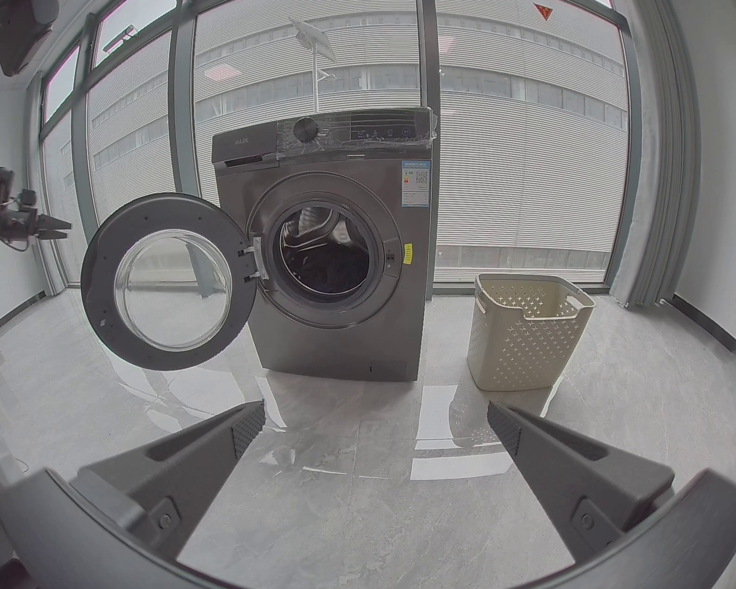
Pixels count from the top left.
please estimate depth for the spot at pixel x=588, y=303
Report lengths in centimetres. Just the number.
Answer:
60.2
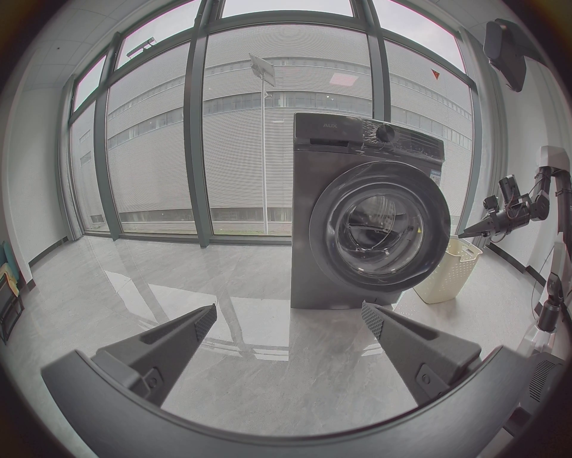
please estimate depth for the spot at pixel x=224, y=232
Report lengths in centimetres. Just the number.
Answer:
140.4
